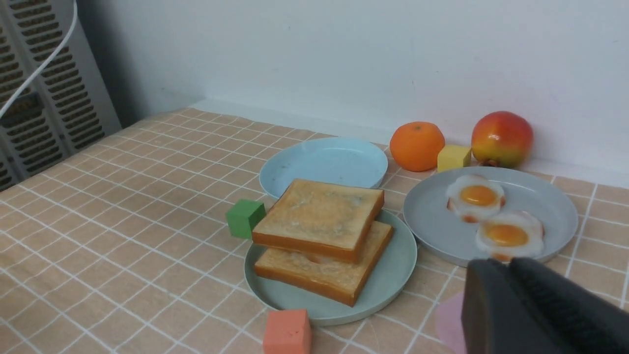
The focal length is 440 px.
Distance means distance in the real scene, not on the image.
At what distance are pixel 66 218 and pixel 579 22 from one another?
2.387 feet

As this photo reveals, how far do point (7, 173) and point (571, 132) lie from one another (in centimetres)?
107.5

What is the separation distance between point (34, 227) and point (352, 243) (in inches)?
19.32

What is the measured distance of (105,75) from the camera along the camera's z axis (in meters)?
1.195

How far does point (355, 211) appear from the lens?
48.8 cm

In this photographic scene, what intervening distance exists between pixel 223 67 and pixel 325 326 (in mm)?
648

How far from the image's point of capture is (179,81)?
102.2 centimetres

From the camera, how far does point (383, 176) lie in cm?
60.2

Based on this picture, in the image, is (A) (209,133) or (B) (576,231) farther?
(A) (209,133)

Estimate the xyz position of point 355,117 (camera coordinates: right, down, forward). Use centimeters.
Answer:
(5.5, -12.0, 78.4)

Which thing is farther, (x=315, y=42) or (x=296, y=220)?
(x=315, y=42)

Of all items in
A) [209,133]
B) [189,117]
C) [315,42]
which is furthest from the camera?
[189,117]

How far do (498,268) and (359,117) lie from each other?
27.23 inches

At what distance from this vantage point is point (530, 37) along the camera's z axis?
559 millimetres

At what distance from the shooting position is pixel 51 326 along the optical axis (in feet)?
1.545

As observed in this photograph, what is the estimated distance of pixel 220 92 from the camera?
959 mm

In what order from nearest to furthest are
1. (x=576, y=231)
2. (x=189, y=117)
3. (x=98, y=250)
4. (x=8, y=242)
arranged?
(x=576, y=231) → (x=98, y=250) → (x=8, y=242) → (x=189, y=117)

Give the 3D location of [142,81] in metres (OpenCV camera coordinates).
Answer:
(-0.449, -0.256, 1.108)

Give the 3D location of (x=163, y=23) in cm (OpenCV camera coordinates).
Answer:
(-33.9, -34.1, 94.7)

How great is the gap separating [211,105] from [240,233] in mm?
503

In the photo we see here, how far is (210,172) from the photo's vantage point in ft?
2.346

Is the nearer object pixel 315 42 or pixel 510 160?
pixel 510 160

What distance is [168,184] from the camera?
2.300 ft
